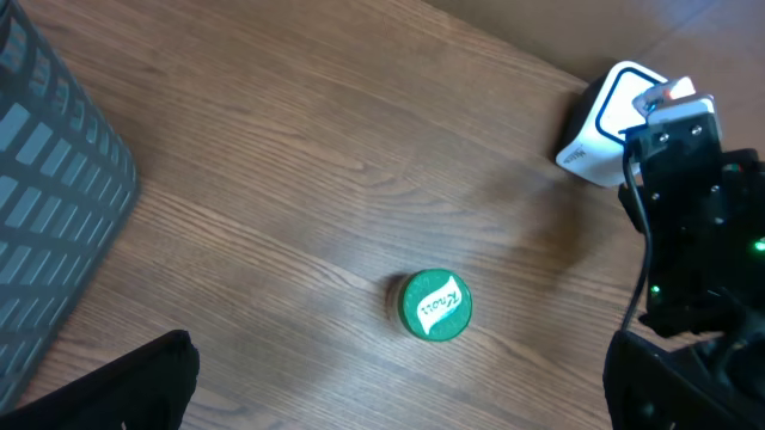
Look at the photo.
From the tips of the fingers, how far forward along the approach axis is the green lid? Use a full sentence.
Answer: Only counting the approach direction, the green lid is forward of the fingertip plane by 8.3 inches.
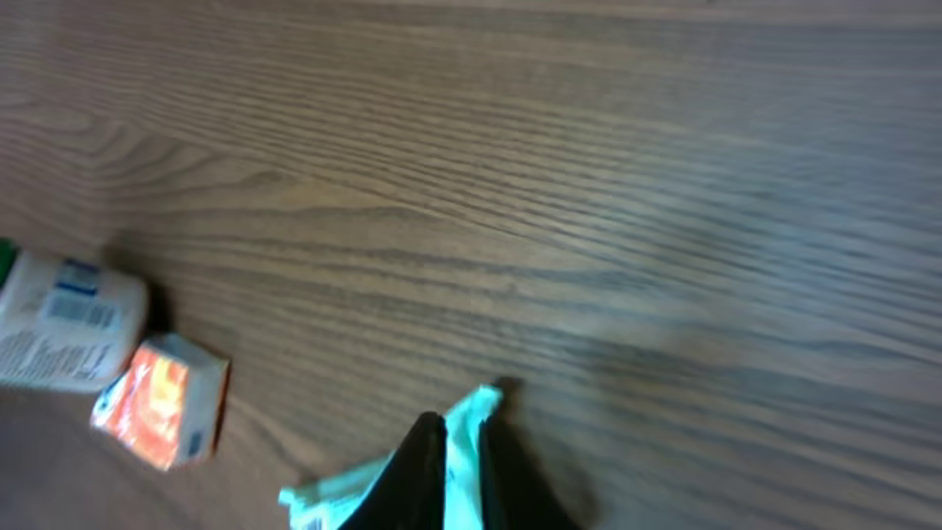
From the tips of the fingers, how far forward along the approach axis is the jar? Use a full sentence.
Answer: Only counting the approach direction, the jar is forward of the fingertip plane by 5.0 inches.
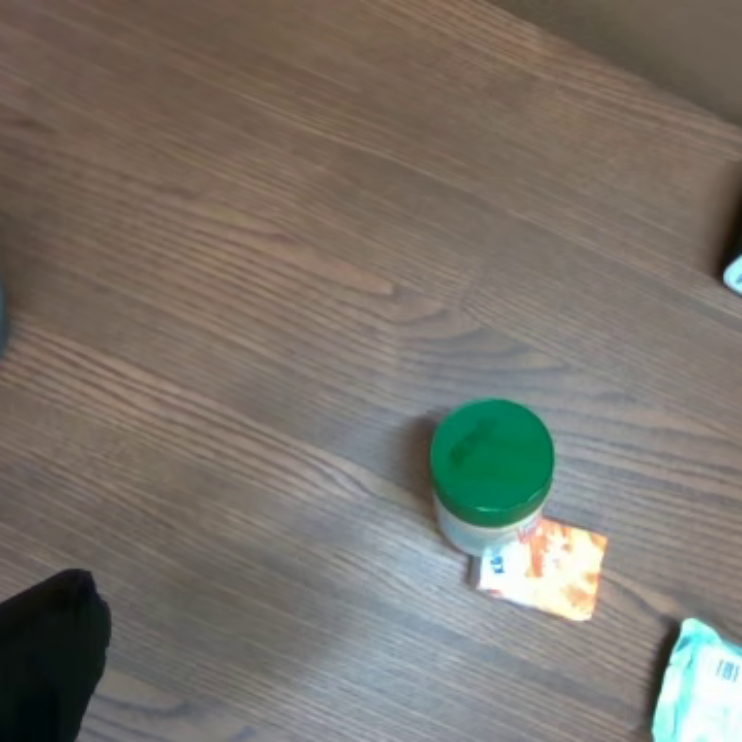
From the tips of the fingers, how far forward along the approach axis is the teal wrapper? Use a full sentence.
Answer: Only counting the approach direction, the teal wrapper is forward of the fingertip plane by 8.8 inches.
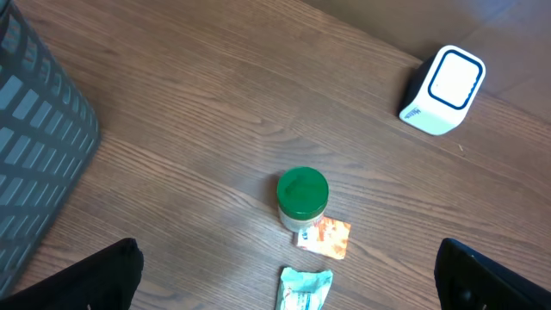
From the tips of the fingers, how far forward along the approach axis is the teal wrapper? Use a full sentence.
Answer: Only counting the approach direction, the teal wrapper is forward of the fingertip plane by 7.8 inches.
